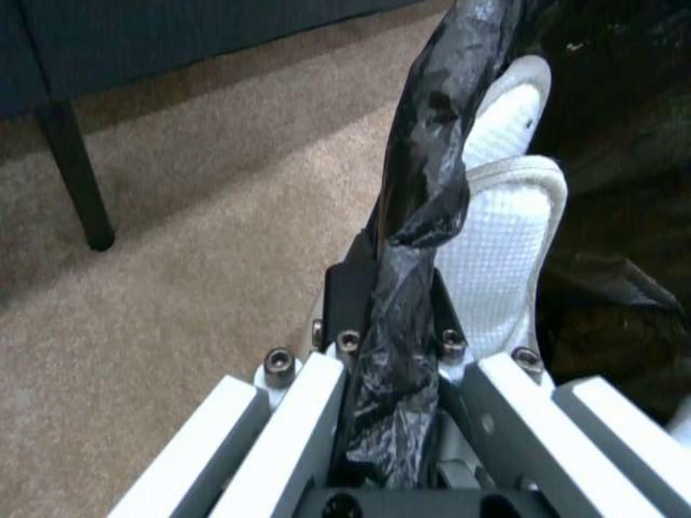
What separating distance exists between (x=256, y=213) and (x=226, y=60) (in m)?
0.23

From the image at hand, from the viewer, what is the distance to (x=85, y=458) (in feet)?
1.07

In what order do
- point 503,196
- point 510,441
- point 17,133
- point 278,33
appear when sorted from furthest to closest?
point 17,133 > point 278,33 > point 503,196 > point 510,441

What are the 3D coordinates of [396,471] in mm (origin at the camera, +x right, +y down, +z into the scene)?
(12, 38, 80)

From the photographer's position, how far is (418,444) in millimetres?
82

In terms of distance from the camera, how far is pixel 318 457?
74mm

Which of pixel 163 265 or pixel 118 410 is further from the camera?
pixel 163 265

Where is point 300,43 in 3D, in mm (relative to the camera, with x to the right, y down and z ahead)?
(-80, -296, 663)

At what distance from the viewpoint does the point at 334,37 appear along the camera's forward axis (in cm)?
70.5

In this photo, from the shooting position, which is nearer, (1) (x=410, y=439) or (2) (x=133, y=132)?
(1) (x=410, y=439)

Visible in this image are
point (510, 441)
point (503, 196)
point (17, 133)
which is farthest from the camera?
point (17, 133)

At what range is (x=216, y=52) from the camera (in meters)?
0.30

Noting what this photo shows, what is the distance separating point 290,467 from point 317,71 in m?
0.65

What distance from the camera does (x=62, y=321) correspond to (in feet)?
1.18

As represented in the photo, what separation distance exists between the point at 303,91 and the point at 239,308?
1.071ft

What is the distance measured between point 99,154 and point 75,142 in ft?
0.55

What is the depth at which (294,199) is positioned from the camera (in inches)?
20.66

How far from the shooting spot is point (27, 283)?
0.36 meters

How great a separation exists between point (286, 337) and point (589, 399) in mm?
393

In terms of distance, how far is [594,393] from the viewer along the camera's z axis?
0.245 feet

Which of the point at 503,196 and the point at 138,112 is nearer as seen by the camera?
the point at 503,196

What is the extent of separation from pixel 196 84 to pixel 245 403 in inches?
21.66

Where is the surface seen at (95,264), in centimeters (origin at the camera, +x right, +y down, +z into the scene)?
(-27.7, 1.0, 39.2)
